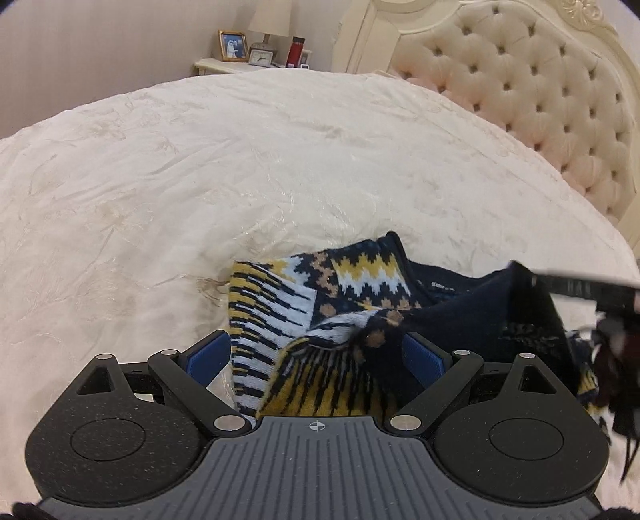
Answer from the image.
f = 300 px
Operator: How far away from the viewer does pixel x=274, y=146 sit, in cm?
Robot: About 37.2 cm.
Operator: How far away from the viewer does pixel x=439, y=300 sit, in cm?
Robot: About 27.5 cm.
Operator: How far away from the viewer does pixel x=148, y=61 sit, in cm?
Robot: About 84.3 cm.
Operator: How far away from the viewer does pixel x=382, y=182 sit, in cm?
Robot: About 39.5 cm.
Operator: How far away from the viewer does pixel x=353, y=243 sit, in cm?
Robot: About 28.7 cm.
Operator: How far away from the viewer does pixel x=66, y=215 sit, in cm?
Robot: About 19.6 cm.
